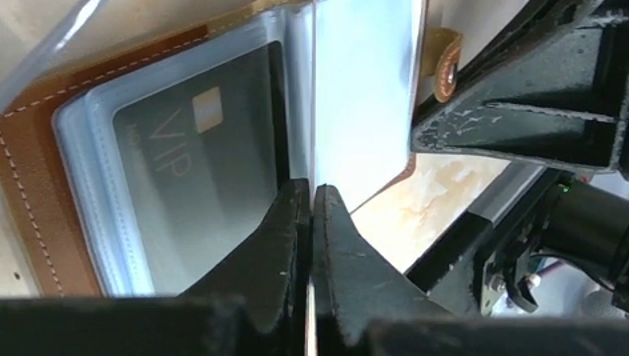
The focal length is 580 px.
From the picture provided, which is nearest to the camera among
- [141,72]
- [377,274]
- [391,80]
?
[377,274]

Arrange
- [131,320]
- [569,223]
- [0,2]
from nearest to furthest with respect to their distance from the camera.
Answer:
[131,320] → [0,2] → [569,223]

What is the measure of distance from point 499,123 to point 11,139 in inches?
7.03

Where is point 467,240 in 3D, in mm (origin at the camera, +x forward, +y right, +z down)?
(372, 97, 39)

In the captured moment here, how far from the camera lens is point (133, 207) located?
0.147 m

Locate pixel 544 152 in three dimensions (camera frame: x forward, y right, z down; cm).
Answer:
(23.3, 9.3, -1.1)

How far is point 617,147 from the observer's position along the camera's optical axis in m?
0.219

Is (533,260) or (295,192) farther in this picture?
(533,260)

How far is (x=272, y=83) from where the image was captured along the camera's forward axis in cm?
16.6

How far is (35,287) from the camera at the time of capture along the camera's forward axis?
0.145 meters

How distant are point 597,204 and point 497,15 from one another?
19.9cm

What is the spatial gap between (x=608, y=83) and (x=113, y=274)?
185mm

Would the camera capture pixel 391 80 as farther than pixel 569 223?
No

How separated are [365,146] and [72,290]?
0.113 m

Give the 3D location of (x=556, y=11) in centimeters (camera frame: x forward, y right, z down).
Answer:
(20.8, 8.9, -6.2)

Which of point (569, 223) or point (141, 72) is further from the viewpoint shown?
point (569, 223)

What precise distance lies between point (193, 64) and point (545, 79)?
141mm

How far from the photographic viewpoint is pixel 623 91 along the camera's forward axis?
8.14 inches

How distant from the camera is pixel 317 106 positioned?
18.5cm

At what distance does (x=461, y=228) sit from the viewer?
375 mm

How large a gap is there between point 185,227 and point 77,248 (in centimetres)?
3.0

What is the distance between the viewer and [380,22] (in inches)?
7.57

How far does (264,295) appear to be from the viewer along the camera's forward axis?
0.080 meters
